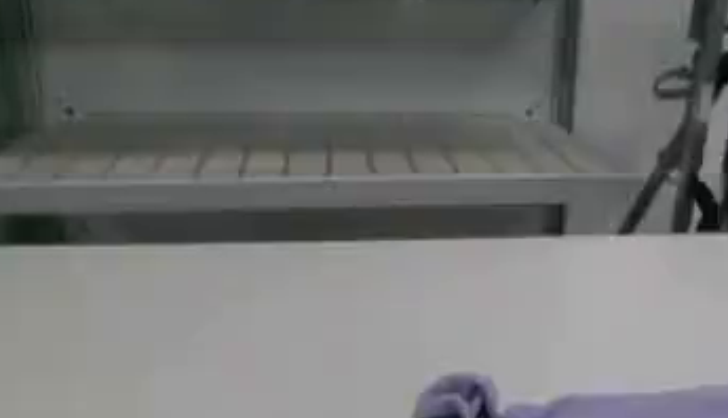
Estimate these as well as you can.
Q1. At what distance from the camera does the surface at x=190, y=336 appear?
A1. approx. 1.3ft

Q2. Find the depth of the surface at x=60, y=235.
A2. approx. 4.0ft

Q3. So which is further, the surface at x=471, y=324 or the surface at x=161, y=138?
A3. the surface at x=161, y=138

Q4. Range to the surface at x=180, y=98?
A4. approx. 4.0ft

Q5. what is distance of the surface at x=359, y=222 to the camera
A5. approx. 4.1ft

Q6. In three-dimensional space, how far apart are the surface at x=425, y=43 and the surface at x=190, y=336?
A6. approx. 3.1ft

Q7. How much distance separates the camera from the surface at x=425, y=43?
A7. approx. 4.0ft

